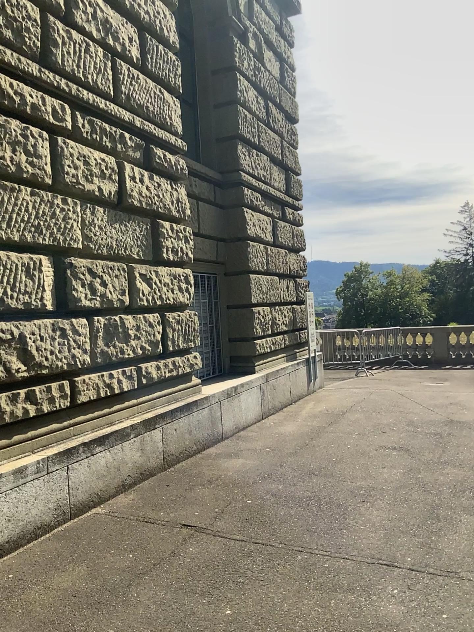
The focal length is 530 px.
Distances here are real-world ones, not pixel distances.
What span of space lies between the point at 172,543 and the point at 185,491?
915 mm

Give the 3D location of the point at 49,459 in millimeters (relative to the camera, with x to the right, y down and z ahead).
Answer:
(-1390, 1119, 3920)

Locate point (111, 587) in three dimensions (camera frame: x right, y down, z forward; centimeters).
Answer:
(-71, 159, 300)

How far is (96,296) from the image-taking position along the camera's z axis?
472 centimetres

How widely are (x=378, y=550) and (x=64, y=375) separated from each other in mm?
2660

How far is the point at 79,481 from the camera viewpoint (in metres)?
4.10

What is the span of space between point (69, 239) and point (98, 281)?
496 millimetres

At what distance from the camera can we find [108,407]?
4.78 m

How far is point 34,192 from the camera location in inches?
161

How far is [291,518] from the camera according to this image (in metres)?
3.85

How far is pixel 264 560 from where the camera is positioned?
3275mm

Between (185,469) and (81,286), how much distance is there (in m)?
1.96

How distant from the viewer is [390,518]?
12.5ft

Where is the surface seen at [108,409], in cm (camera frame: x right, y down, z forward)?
(-115, 91, 476)

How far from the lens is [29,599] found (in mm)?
2900

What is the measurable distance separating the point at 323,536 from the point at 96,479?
1869 mm

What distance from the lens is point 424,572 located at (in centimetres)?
307
